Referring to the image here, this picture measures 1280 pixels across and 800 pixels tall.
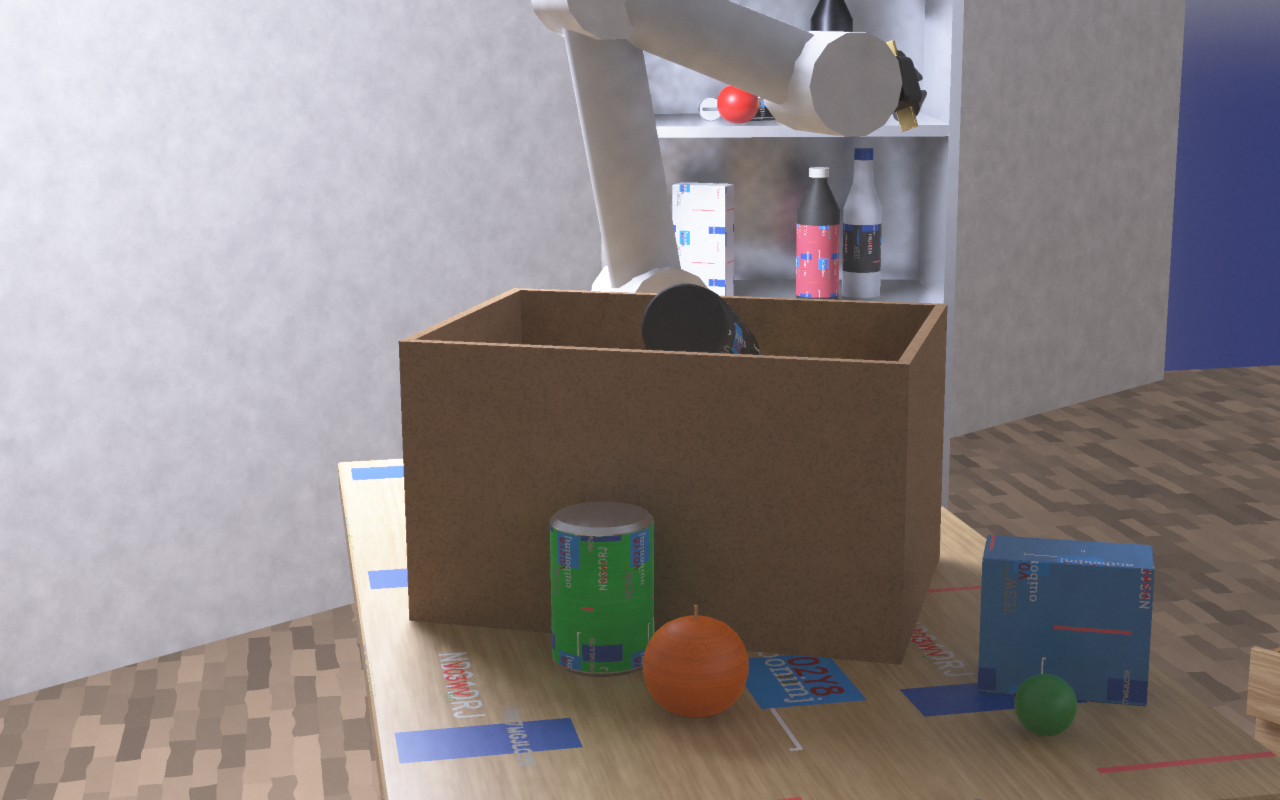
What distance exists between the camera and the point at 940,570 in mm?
1478

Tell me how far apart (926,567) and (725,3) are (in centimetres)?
57.4

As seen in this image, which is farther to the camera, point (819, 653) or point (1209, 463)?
point (1209, 463)

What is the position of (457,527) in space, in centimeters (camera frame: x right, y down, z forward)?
(-13.8, 9.7, 133.9)

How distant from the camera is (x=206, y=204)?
354.0 cm

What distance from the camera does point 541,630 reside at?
133.8 cm

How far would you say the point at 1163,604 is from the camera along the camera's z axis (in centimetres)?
389.3

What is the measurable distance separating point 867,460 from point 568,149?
3013 millimetres

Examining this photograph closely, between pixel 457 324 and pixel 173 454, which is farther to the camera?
pixel 173 454

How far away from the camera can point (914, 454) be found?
4.199 feet

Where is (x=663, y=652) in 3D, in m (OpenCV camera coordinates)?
(0.015, 0.165, 1.154)

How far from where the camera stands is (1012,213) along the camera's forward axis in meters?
5.44

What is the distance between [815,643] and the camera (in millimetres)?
1282

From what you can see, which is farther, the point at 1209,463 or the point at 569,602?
the point at 1209,463

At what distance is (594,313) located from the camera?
153.9cm

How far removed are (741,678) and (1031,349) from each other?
4.63 meters

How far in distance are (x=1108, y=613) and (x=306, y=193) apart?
277.1cm
